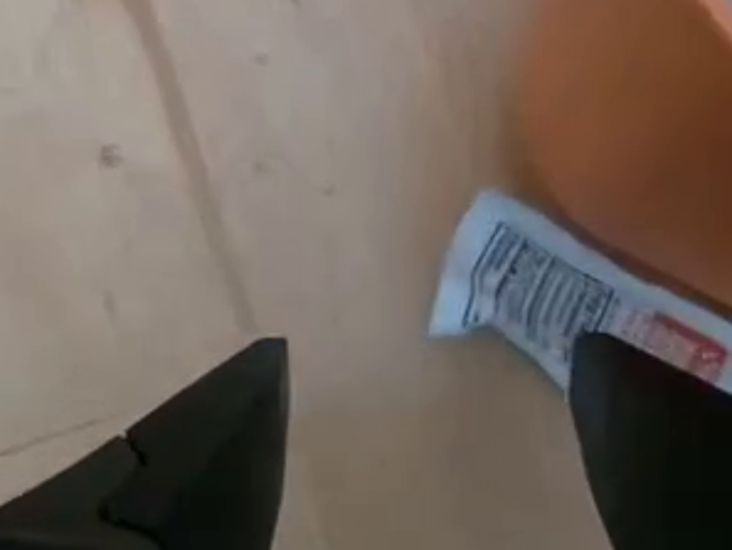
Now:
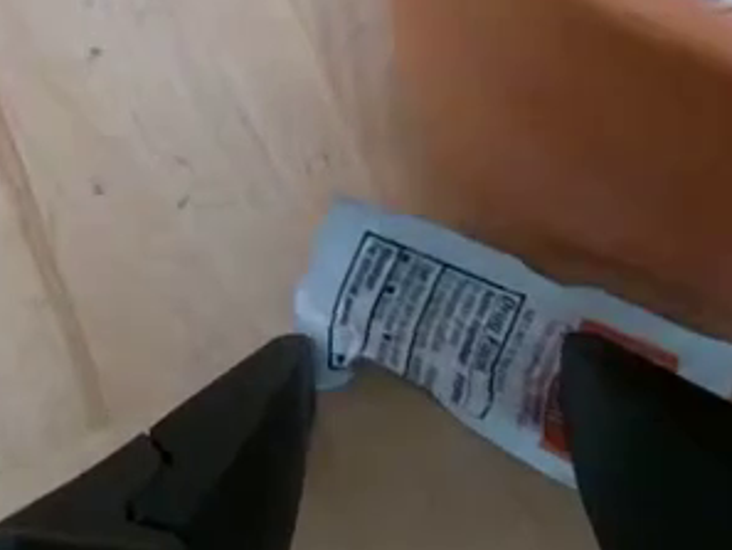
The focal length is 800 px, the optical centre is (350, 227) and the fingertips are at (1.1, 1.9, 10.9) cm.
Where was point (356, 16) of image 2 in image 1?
[472, 48]
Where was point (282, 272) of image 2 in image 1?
[407, 250]
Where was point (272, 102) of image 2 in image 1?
[401, 111]
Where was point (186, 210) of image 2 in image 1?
[331, 193]
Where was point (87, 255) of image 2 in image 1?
[249, 222]
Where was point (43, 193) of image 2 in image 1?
[213, 168]
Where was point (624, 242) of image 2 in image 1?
[680, 250]
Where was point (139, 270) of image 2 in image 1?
[290, 237]
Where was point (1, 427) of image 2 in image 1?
[175, 360]
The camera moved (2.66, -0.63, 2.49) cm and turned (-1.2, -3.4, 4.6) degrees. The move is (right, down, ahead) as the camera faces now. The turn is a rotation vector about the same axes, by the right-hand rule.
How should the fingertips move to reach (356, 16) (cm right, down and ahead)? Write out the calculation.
Match in image 1: (472, 48)
Lens distortion: small
Without the rotation = (472, 48) rotated by (1.2, 3.4, -4.6) degrees = (506, 17)
Parallax in x = 506 - 356 = 150 px
Pixels from centre = 506 - 350 = 156 px
Depth = (focal length * move right - pixels from centre * move ahead) / parallax = (800 * 2.66 - 156 * 2.49) / 150 = (2128 - 388.44) / 150 = 1739.56 / 150 = 11.6 cm
Right of the camera = (x - centre x) * depth / focal length = (356 - 350) * 11.6 / 800 = 0.1 cm
Down from the camera = (y - centre y) * depth / focal length = (16 - 227) * 11.6 / 800 = -3.1 cm
From the fingertips = (right, down, depth) - fingertips = (0.1, -3.1, 11.6) - (1.1, 1.9, 10.9) = (-1.0, -5.0, 0.7) cm
If I closed now, would that point be between the fingertips? no
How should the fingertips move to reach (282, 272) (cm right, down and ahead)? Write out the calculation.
Match in image 1: (407, 250)
Lens distortion: small
Without the rotation = (407, 250) rotated by (1.2, 3.4, -4.6) degrees = (456, 227)
Parallax in x = 456 - 282 = 174 px
Pixels from centre = 456 - 350 = 106 px
Depth = (focal length * move right - pixels from centre * move ahead) / parallax = (800 * 2.66 - 106 * 2.49) / 174 = (2128 - 263.94) / 174 = 1864.06 / 174 = 10.7 cm
Right of the camera = (x - centre x) * depth / focal length = (282 - 350) * 10.7 / 800 = -0.9 cm
Down from the camera = (y - centre y) * depth / focal length = (272 - 227) * 10.7 / 800 = 0.6 cm
From the fingertips = (right, down, depth) - fingertips = (-0.9, 0.6, 10.7) - (1.1, 1.9, 10.9) = (-2.0, -1.3, -0.2) cm
If I closed now, would that point be between the fingertips? maybe
